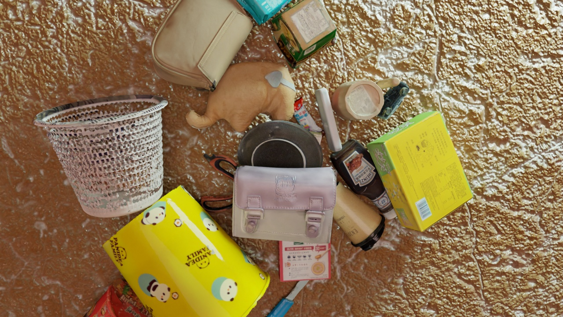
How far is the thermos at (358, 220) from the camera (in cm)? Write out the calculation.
Edge pixels: (335, 197), (382, 234)
Physical size across the view: about 12.8 cm
Size in the image = sqrt((382 - 335)^2 + (234 - 197)^2) = 60 px
Focal length: about 400 px
Depth = focal length * physical size / size in the image = 400 * 12.8 / 60 = 85.3 cm
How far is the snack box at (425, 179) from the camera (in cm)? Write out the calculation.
Edge pixels: (401, 124), (441, 218)
Physical size across the view: about 21.8 cm
Size in the image = sqrt((441 - 401)^2 + (218 - 124)^2) = 102 px
Depth = focal length * physical size / size in the image = 400 * 21.8 / 102 = 85.5 cm
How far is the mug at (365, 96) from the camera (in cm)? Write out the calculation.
Edge pixels: (335, 90), (397, 85)
Physical size across the view: about 12.8 cm
Size in the image = sqrt((397 - 335)^2 + (90 - 85)^2) = 62 px
Depth = focal length * physical size / size in the image = 400 * 12.8 / 62 = 82.6 cm
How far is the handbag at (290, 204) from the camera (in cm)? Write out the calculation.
Edge pixels: (232, 204), (335, 204)
Physical size across the view: about 20.3 cm
Size in the image = 335 - 232 = 103 px
Depth = focal length * physical size / size in the image = 400 * 20.3 / 103 = 78.8 cm
